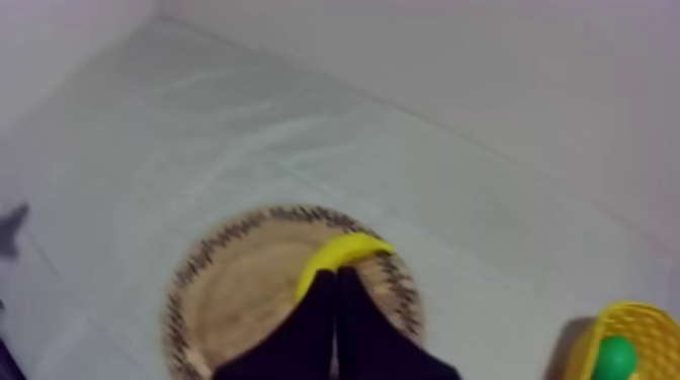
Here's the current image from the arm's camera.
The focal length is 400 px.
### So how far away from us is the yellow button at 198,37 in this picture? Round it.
not visible

### i need the depth for the spot at 21,311
Roughly is fine.
roughly 392 mm

### Point to a banana.
339,256

### Locate the board and estimate the distance from the camera (millimeters).
254,304, 440 mm

